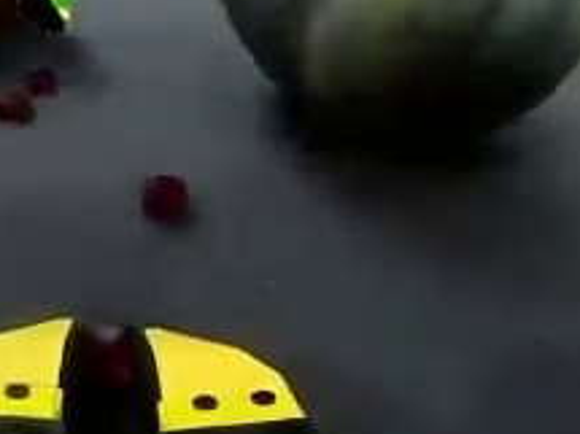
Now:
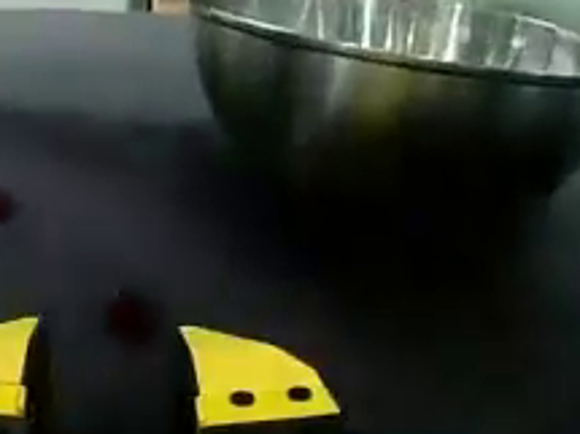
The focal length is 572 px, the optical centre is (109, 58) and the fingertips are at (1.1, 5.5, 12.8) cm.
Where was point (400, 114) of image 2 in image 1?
[409, 7]
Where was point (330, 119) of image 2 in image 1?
[345, 12]
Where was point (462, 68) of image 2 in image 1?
out of view
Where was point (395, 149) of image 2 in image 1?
[405, 40]
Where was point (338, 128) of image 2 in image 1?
[352, 19]
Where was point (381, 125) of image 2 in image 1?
[392, 17]
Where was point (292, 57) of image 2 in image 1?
out of view
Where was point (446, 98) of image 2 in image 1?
out of view
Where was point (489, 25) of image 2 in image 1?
out of view
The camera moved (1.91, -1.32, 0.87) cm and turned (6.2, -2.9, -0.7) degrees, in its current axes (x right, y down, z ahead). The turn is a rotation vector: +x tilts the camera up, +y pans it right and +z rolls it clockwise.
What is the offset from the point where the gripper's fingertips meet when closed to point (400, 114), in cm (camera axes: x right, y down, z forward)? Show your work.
Same point in image 1: (409, 7)
Lens distortion: too large to triangulate
Depth ≈ 14.6 cm
Right of the camera ≈ 8.2 cm
Down from the camera ≈ 1.6 cm
From the fingertips = (right, down, depth) - fingertips = (8.2, 1.6, 14.6) - (1.1, 5.5, 12.8) = (7.1, -3.9, 1.8) cm
Is that point where the fingertips would close? no
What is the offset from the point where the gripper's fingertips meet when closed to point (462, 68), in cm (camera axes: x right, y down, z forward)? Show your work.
Same point in image 1: out of view, so can't triangulate
Depth ≈ 13.3 cm
Right of the camera ≈ 9.5 cm
Down from the camera ≈ 0.3 cm
From the fingertips = (right, down, depth) - fingertips = (9.5, 0.3, 13.3) - (1.1, 5.5, 12.8) = (8.4, -5.2, 0.5) cm
Is that point where the fingertips would close? no
